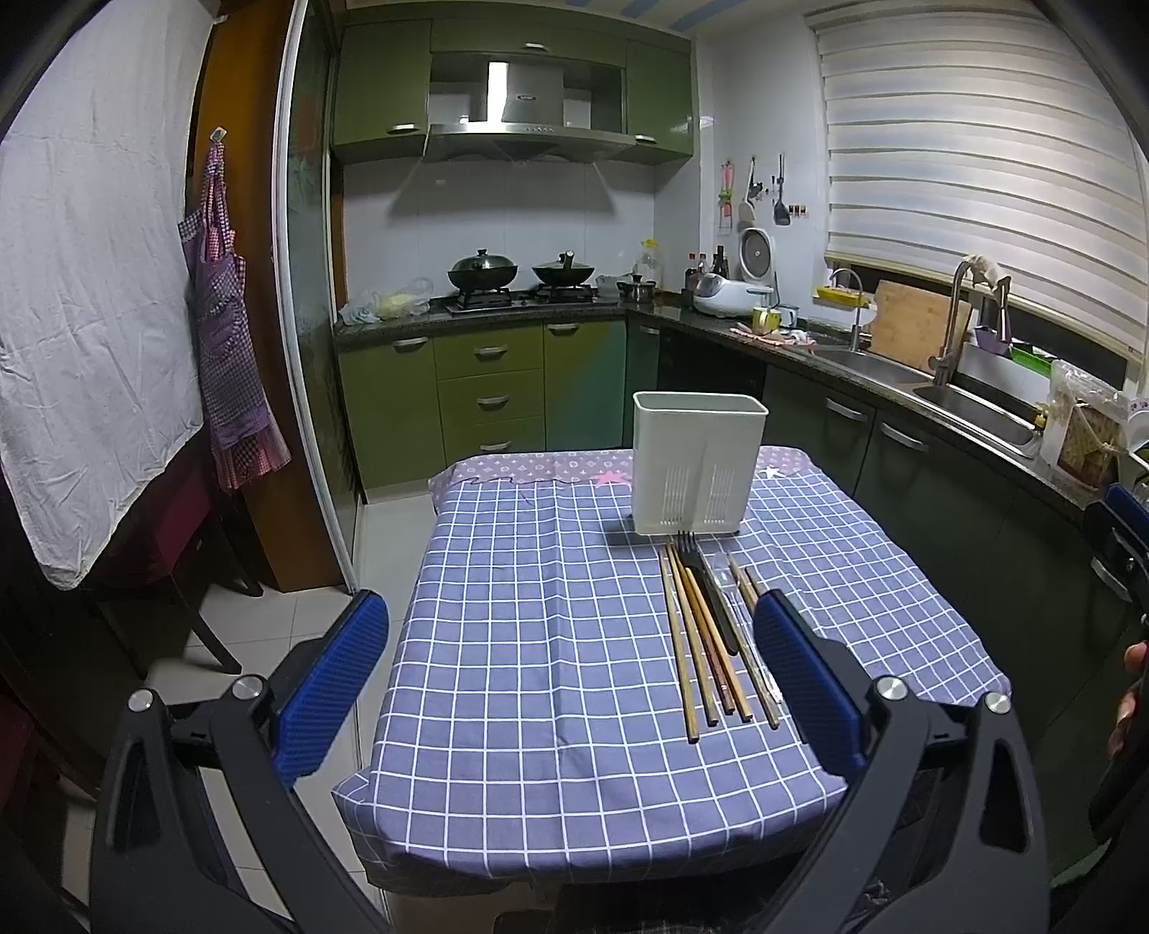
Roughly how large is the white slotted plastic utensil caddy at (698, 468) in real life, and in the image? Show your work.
Physical size ≈ 16.5 cm
Endpoints: (698, 532), (700, 393)
Size in the image = sqrt((700 - 698)^2 + (532 - 393)^2) = 139 px
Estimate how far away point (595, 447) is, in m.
2.23
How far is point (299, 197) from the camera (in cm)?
105.4
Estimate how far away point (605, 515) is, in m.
0.56
